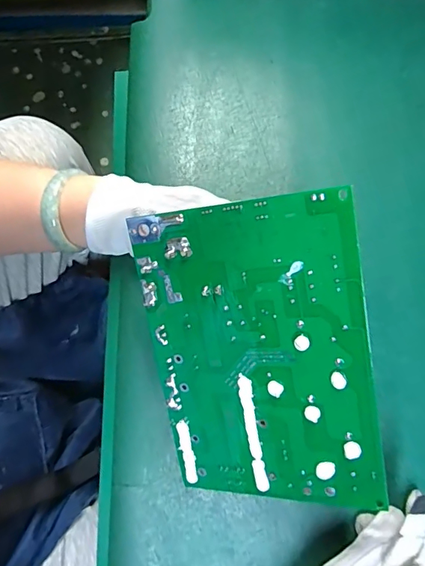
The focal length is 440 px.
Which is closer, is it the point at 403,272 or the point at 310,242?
the point at 310,242

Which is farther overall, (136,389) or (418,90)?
(418,90)

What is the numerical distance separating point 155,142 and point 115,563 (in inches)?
13.20

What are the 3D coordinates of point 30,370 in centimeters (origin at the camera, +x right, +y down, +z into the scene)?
(-20.5, 9.6, 49.7)

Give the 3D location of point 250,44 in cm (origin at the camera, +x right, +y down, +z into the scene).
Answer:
(3.5, -22.8, 41.1)

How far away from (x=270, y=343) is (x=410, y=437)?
0.547 feet

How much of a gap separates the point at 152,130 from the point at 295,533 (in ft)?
1.139

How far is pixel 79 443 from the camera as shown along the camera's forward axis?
51.7 centimetres

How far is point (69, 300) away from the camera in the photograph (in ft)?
1.680

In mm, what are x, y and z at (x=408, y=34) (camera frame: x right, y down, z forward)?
(181, -233, 406)

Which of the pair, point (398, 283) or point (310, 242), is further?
point (398, 283)

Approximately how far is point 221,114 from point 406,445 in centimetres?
31.5

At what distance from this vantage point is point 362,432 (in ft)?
0.883

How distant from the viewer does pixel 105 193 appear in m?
0.330

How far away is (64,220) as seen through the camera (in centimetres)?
33.9

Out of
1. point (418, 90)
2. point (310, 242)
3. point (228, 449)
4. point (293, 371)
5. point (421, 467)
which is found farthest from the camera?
point (418, 90)

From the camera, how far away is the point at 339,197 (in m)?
0.232

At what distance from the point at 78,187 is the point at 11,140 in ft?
0.413

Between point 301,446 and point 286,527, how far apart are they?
9.9cm

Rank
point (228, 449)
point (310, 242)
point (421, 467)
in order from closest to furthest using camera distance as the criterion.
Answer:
point (310, 242) → point (228, 449) → point (421, 467)

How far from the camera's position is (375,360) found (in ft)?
1.196

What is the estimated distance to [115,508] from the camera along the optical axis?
13.39 inches

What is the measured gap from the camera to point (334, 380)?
26.4 centimetres
